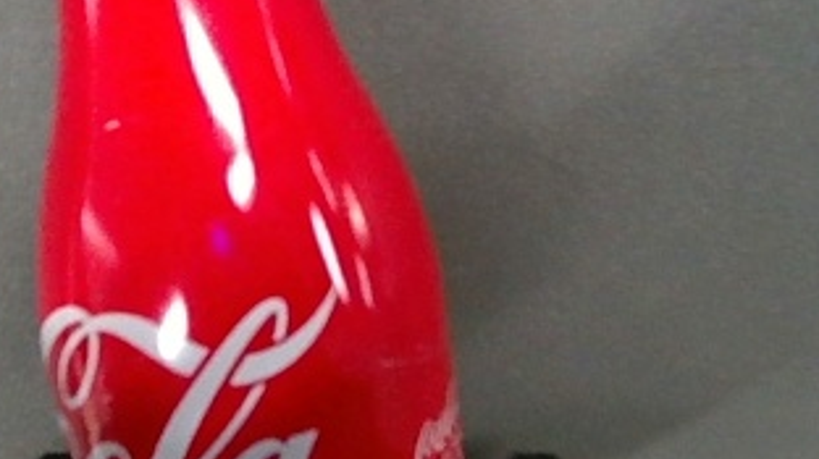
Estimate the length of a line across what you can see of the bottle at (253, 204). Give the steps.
Real size: about 4.5 cm
Edges: (41, 233), (410, 183)
Apparent size = sqrt((410 - 41)^2 + (233 - 183)^2) = 372 px
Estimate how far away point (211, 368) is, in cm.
11.2
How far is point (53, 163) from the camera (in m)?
0.12
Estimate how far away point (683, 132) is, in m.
0.15
